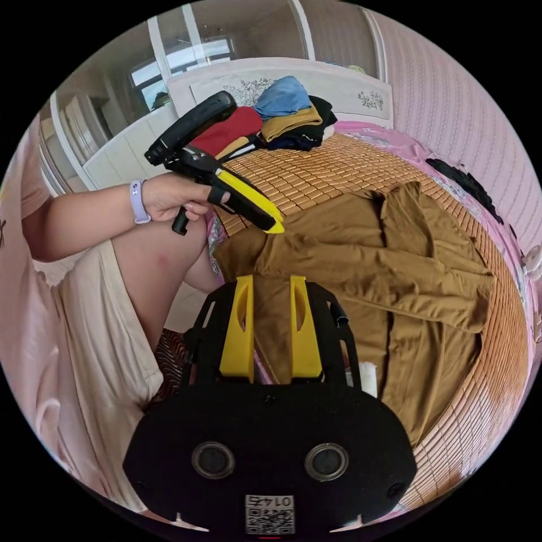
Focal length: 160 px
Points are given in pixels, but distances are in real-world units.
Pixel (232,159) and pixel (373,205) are 23.0 inches apart.
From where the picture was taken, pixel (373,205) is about 12.2 inches away.
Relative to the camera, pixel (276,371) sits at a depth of 7.5 inches.
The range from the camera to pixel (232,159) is 22.1 inches.
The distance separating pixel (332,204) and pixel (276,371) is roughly 13.5 inches.
